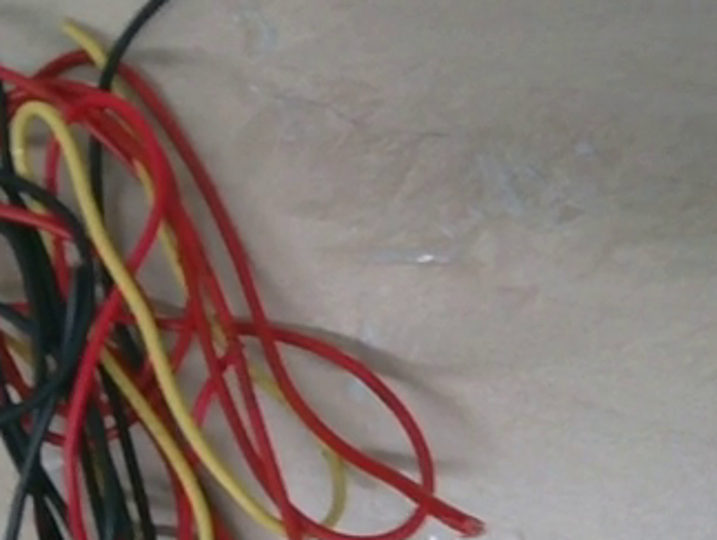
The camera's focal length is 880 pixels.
1. How much depth separates the spot at <700, 147> from the spot at <180, 58>? Report lengths in cm. Format: JSON
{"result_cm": 4.0}
2. Is the spot at <145, 476> nearer the camera than the spot at <456, 190>, or is it the reverse? Format: JSON
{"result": "spot at <456, 190>"}
3. Estimate depth: the spot at <678, 263>. Report lengths in cm. Format: JSON
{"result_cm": 18.4}
4. The spot at <547, 227> — depth? Report lengths in cm. Format: JSON
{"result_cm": 19.3}
5. How far does the spot at <347, 338> lie from the point of view of this shot? Report lengths in cm. Format: JSON
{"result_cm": 21.0}
